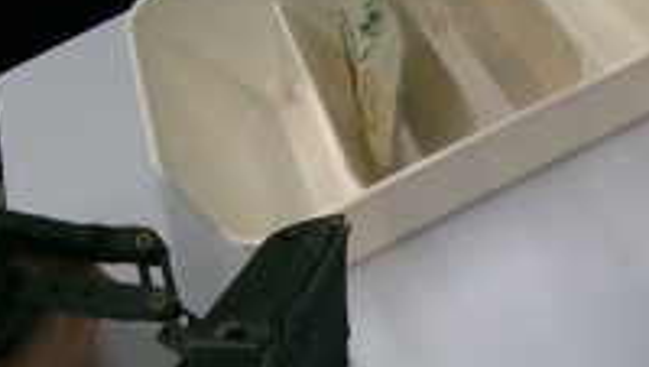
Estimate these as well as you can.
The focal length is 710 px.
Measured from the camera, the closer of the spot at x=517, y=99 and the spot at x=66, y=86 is the spot at x=517, y=99.
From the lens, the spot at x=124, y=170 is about 43.9 centimeters away.
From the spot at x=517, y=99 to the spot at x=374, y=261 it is 11.1 centimeters.
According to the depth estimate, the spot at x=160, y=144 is 29.7 centimeters from the camera.
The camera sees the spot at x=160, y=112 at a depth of 32.0 centimeters.
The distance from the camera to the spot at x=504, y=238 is 31.0 centimeters.
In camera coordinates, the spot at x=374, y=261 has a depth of 33.2 centimeters.
